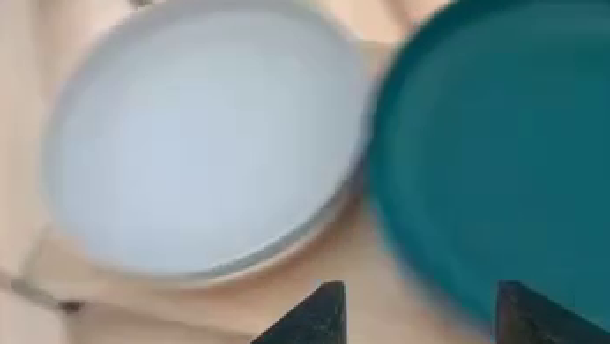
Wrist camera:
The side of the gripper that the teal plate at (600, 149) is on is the right.
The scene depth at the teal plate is 0.28 metres.
